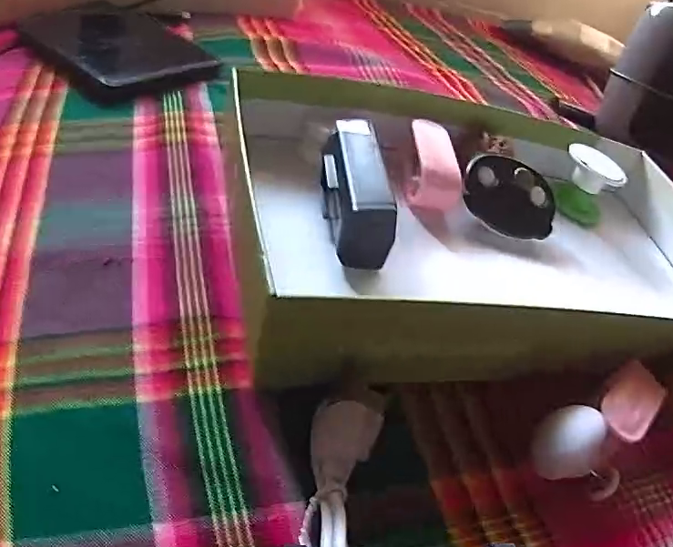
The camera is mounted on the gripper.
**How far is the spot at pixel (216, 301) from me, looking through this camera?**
About 0.176 metres.

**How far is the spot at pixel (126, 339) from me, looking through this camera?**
About 0.158 metres.

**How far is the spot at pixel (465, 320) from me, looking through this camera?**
About 0.151 metres.

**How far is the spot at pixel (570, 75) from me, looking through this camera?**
About 0.541 metres.

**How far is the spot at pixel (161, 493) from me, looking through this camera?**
About 0.126 metres.

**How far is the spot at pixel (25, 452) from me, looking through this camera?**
About 0.125 metres.

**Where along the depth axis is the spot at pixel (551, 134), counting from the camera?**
About 0.286 metres.

